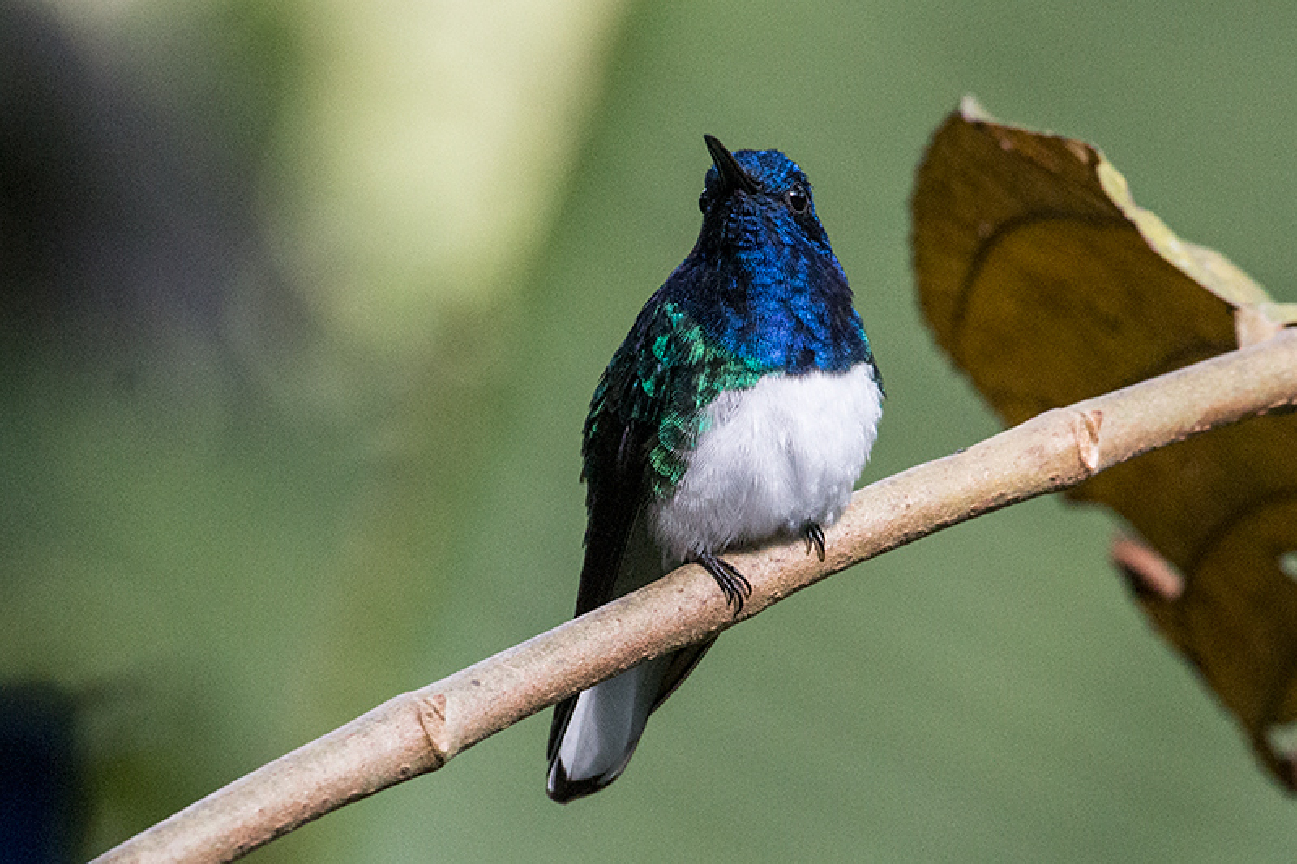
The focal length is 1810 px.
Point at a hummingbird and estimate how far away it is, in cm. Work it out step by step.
Pixel: (717, 432)
Endpoints: (581, 796), (804, 179)
Size in pixels = √((804 − 581)² + (796 − 179)²) = 656 px
Actual size ≈ 8.7 cm
Depth = focal length × actual size ÷ size in pixels = 1810 × 8.7 ÷ 656 = 24.0 cm
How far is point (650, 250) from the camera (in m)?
0.283
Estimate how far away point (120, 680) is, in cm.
23.2
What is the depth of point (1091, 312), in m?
0.270
